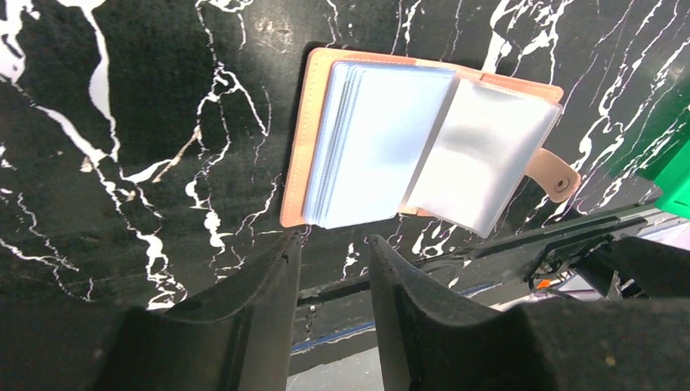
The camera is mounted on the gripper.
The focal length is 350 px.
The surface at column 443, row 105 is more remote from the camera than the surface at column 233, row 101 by 0.03 m.
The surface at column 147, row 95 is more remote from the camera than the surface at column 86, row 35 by 0.02 m.
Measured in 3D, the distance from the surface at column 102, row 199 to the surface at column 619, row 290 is 0.52 m.
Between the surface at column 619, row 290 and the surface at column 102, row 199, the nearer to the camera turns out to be the surface at column 102, row 199.
